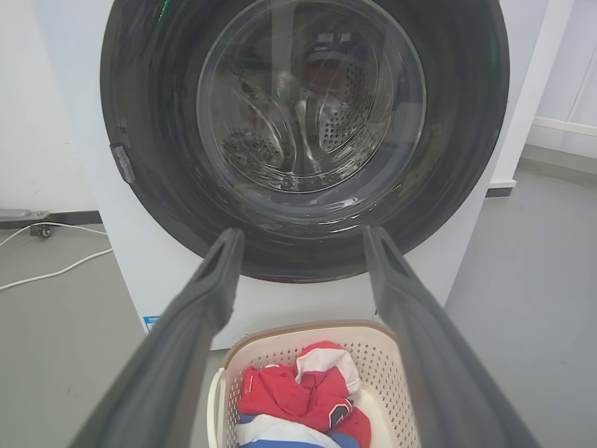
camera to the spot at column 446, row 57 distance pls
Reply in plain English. In camera coordinates, the spot at column 446, row 57 has a depth of 0.342 meters.
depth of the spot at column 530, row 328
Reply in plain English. The estimated depth of the spot at column 530, row 328 from the camera is 0.691 meters.
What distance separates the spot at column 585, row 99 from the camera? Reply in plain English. From where the picture was taken, the spot at column 585, row 99 is about 1.358 meters away.
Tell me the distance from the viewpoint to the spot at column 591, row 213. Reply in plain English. The range from the camera to the spot at column 591, row 213 is 1.107 meters.
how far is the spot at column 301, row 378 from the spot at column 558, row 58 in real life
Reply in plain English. The distance of the spot at column 558, row 58 from the spot at column 301, row 378 is about 1.838 meters.
